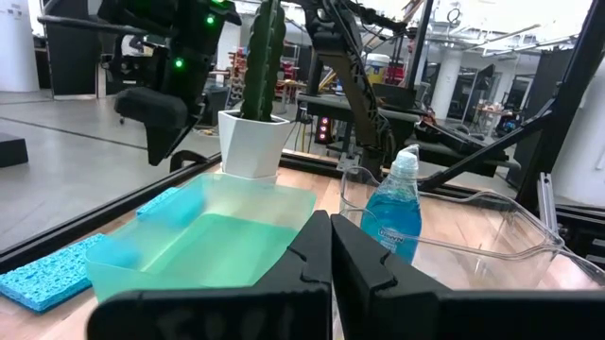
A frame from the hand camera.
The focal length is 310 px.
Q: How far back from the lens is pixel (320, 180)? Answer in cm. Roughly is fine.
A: About 74 centimeters.
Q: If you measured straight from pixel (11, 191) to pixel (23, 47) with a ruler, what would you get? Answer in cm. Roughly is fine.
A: Around 305 centimeters, point to point.
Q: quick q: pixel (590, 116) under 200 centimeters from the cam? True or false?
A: False.
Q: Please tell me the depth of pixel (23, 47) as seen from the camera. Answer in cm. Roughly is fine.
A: The depth is 392 centimeters.
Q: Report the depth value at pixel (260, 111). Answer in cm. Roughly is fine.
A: Looks like 60 centimeters.
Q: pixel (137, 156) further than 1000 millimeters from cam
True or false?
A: True.
